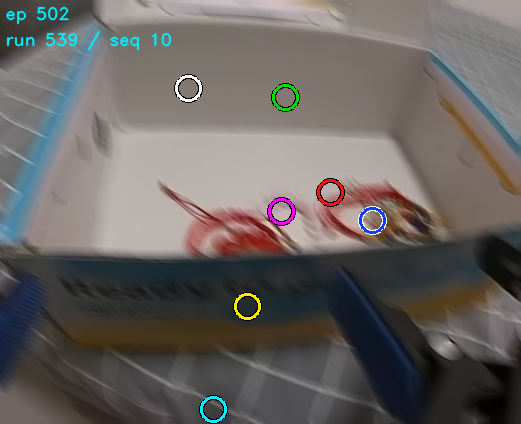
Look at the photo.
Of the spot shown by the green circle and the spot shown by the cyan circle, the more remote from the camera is the spot shown by the green circle.
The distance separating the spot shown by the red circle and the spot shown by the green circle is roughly 10.5 cm.
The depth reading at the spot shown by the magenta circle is 30.7 cm.
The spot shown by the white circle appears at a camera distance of 32.2 cm.
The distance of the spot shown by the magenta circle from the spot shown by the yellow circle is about 14.6 cm.
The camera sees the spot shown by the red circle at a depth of 33.1 cm.
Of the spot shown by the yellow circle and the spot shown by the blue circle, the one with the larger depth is the spot shown by the blue circle.
